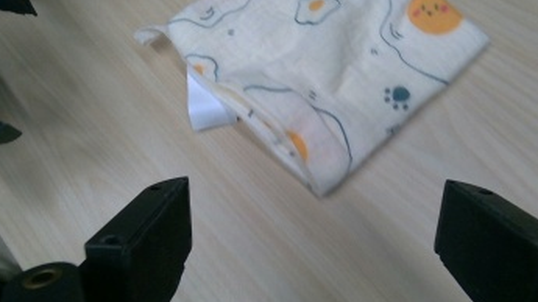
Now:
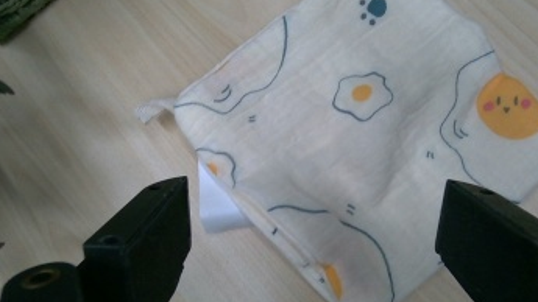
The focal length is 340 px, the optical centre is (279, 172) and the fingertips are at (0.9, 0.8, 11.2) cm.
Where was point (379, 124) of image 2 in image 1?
[330, 26]
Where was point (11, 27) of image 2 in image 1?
out of view
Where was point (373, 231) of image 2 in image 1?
[332, 110]
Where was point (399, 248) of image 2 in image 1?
[354, 120]
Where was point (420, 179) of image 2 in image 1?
[367, 70]
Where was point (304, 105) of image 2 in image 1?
[272, 20]
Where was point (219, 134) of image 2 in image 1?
[204, 43]
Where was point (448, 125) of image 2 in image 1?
[386, 28]
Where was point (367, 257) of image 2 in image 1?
[327, 126]
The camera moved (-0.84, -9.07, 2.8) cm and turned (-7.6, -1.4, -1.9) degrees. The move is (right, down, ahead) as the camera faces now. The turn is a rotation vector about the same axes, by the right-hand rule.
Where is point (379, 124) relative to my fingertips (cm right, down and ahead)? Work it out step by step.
Same point in image 1: (330, 26)
Lens distortion: small
Corrected for the turn = (330, 26) rotated by (7.6, 1.4, 1.9) degrees = (348, -30)
Shift in y = -30 - 124 = -154 px
Pixels from centre = -30 - 172 = -202 px
Depth = (focal length * move down - pixels from centre * move ahead) / shift = (340 * (-9.07) - (-202) * 2.8) / (-154) = (-3083.8 - (-565.6)) / (-154) = -2518.2 / (-154) = 16.4 cm
Right of the camera = (x - centre x) * depth / focal length = (379 - 279) * 16.4 / 340 = 4.8 cm
Down from the camera = (y - centre y) * depth / focal length = (124 - 172) * 16.4 / 340 = -2.3 cm
From the fingertips = (right, down, depth) - fingertips = (4.8, -2.3, 16.4) - (0.9, 0.8, 11.2) = (3.9, -3.1, 5.2) cm
If I closed now, would that point be between the fingertips? no
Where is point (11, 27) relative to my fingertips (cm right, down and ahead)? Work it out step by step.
Same point in image 1: out of view, so can't triangulate
Depth by eye: about 20.9 cm
Right of the camera: about -16.7 cm
Down from the camera: about -9.1 cm
From the fingertips = (right, down, depth) - fingertips = (-16.7, -9.1, 20.9) - (0.9, 0.8, 11.2) = (-17.6, -9.9, 9.7) cm
If I closed now, would that point be between the fingertips? no
